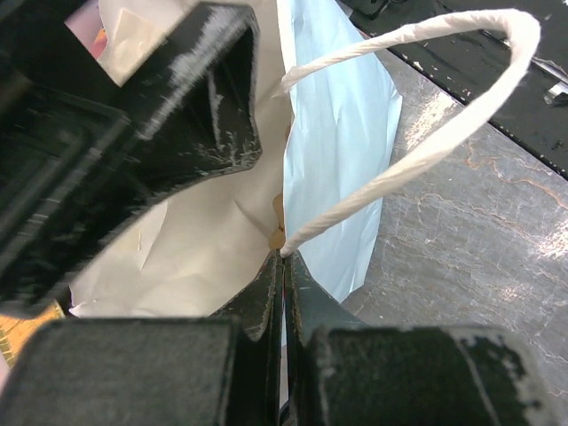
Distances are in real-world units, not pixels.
Measured point to point, the spot at pixel (520, 316) and the spot at pixel (72, 339) are 39 centimetres apart.
The distance of the spot at pixel (140, 215) from the spot at pixel (207, 43) is about 5 centimetres.
The nearer to the camera, of the spot at pixel (309, 142) and the spot at pixel (207, 43), is the spot at pixel (207, 43).
The actual distance between the spot at pixel (19, 28) and the spot at pixel (123, 152) is close to 4 centimetres.
The spot at pixel (19, 28) sits 8 centimetres from the camera.
